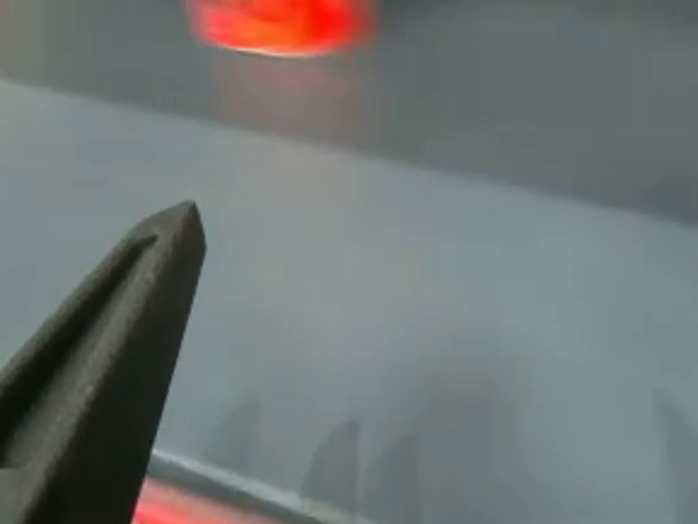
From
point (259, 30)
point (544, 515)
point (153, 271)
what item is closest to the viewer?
point (153, 271)

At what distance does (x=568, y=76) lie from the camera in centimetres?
34.0

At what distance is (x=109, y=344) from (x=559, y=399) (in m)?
0.143

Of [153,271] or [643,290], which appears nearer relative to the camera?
[153,271]

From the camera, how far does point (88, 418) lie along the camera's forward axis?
8.7cm

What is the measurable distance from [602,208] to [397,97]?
10.7cm

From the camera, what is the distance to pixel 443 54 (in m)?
0.362

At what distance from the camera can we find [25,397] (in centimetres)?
9.1

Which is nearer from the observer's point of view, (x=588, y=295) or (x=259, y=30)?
(x=588, y=295)

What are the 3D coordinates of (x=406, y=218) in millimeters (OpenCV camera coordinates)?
(20, -15, 272)

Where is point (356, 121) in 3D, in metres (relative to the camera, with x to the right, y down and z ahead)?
(0.004, -0.057, 0.321)

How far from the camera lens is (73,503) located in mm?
84

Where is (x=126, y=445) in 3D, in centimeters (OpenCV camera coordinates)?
(-2.6, 2.2, 9.8)

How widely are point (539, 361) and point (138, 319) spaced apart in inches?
5.65

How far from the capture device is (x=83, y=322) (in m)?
0.101

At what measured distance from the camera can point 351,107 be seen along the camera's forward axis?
33.0 centimetres

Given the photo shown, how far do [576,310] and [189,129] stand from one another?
171 mm

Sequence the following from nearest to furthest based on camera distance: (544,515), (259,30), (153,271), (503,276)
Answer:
(153,271) < (544,515) < (503,276) < (259,30)

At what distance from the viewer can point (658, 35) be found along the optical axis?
0.367 metres

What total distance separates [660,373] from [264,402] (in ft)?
0.358

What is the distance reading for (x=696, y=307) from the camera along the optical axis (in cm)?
22.9

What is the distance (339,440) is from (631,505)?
7.4 centimetres
